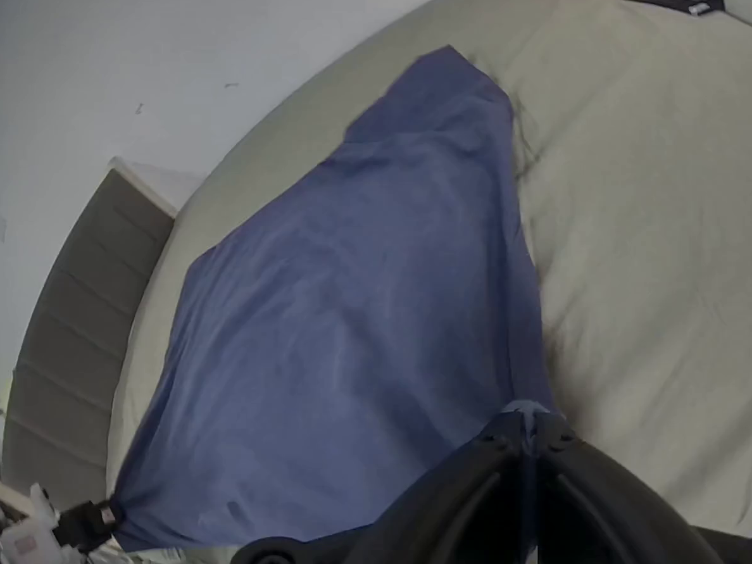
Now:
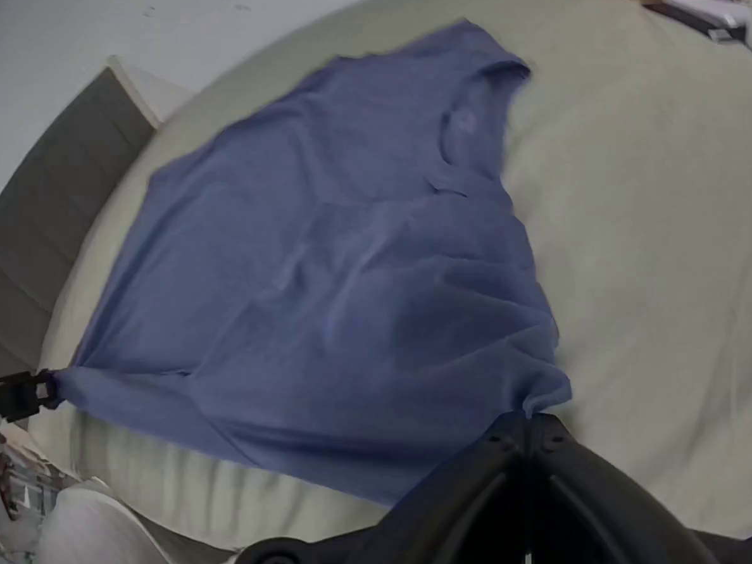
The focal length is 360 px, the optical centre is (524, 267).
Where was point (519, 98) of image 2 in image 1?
[522, 119]
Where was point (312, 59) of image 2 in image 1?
[313, 121]
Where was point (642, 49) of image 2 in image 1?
[630, 41]
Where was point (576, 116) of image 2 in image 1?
[587, 122]
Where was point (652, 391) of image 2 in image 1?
[721, 366]
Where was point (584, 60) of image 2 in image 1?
[579, 65]
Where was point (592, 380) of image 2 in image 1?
[664, 368]
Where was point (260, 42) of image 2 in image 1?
[255, 115]
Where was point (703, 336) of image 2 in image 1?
out of view
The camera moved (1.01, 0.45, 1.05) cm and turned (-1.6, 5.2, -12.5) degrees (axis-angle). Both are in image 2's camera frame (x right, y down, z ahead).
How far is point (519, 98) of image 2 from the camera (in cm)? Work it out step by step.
In image 1: (522, 119)
Lens distortion: too large to triangulate
Estimated depth ≈ 28.9 cm
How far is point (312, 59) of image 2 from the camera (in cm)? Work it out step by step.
In image 1: (313, 121)
Lens distortion: too large to triangulate
Estimated depth ≈ 49.8 cm
